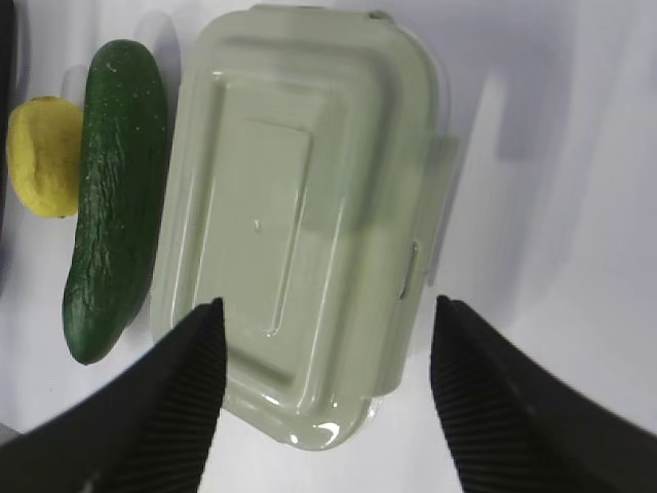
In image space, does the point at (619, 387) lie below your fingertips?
yes
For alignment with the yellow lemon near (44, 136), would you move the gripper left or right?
left
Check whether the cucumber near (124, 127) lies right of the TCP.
no
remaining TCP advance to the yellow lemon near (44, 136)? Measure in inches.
6.8 inches
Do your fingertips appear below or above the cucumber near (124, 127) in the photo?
below
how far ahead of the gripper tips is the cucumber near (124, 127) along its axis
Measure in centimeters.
14.1 centimeters
